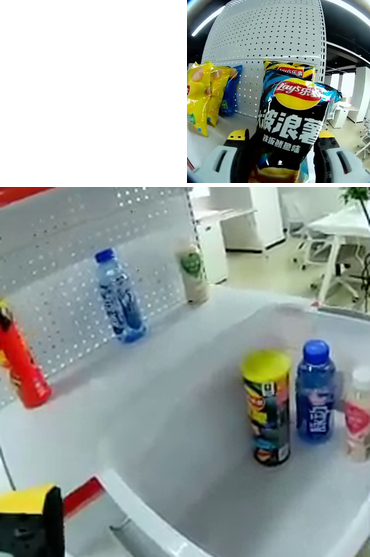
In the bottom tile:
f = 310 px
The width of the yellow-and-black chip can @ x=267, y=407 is 64 millimeters.
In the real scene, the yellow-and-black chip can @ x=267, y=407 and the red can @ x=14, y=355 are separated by 438 millimeters, point to point.
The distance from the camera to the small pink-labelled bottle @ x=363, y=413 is 422 millimeters.
